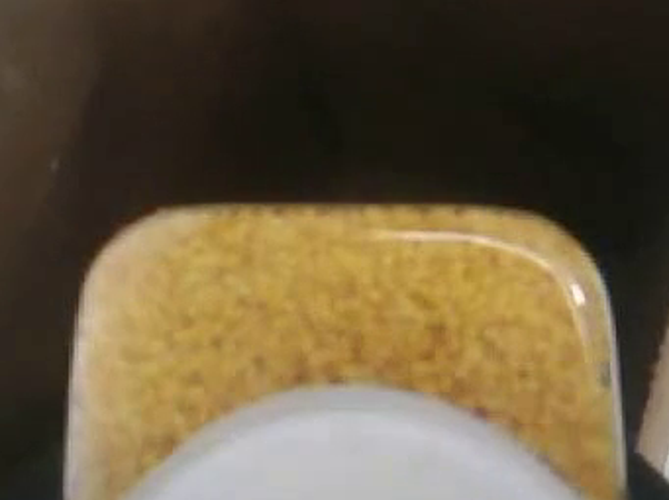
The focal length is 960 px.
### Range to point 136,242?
0.090 m.

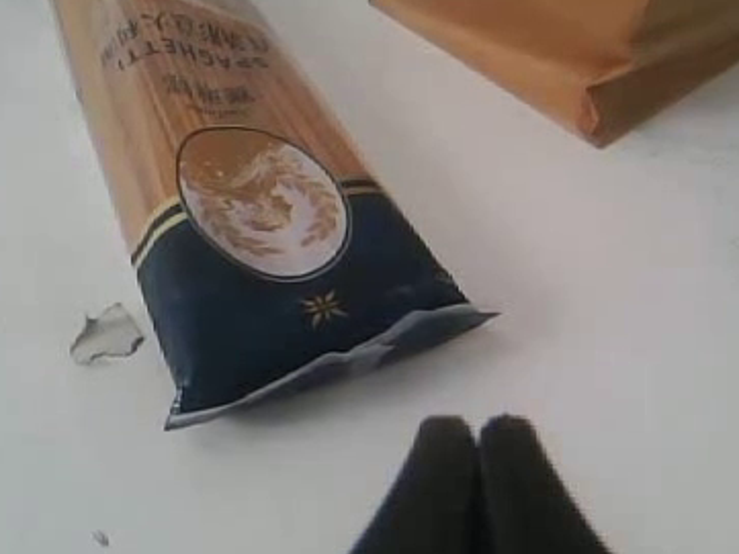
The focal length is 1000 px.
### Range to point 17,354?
0.304 m.

